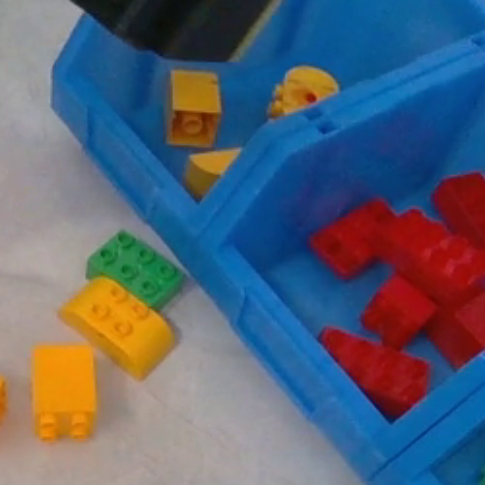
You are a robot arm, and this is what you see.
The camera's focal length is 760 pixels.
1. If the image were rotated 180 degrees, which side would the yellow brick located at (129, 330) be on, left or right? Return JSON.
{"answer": "right"}
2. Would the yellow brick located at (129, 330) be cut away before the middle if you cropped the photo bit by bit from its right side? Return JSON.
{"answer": "no"}
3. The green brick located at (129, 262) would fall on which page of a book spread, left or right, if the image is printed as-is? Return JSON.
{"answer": "left"}
